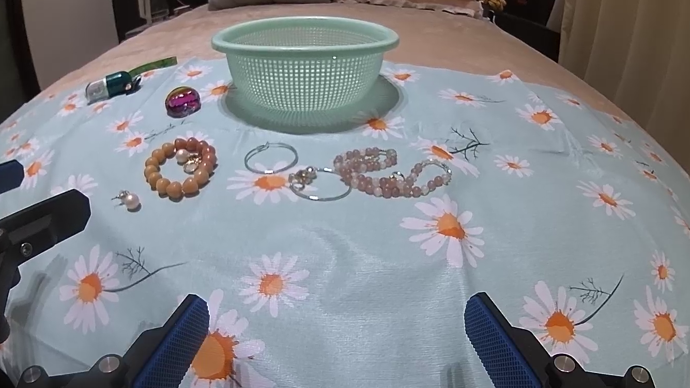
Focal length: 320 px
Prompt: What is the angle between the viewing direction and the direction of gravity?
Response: 47°

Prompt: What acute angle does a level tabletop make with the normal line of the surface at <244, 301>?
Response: 90°

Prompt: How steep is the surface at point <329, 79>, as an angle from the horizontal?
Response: 72°

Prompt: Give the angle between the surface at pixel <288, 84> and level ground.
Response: 72°

